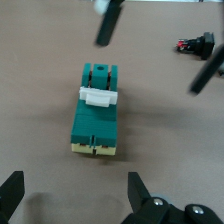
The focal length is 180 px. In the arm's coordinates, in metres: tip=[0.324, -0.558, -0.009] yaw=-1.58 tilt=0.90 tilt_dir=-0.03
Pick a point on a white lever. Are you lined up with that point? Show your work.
White lever: pixel (98, 97)
Where the gripper would land, going straight down: (75, 182)
Error right in the picture ≈ 0.021 m
Error up in the picture ≈ 0.063 m
Picture right, in the arm's axes = (cos(yaw), sin(yaw)) = (cos(-1.58), sin(-1.58)) = (-0.009, -1.000)
Picture up, in the arm's axes = (-sin(yaw), cos(yaw)) = (1.000, -0.009)
Move = error right × picture right + error up × picture up = 0.021 × (-0.009, -1.000) + 0.063 × (1.000, -0.009) = (0.063, -0.022) m
Target = tip + move = (0.324, -0.558) + (0.063, -0.022) = (0.387, -0.580) m
Distance to move = √(0.063² + (-0.022)²) = 0.067 m
Lined up (within 0.02 m)? 0.067 ≥ 0.02, so no
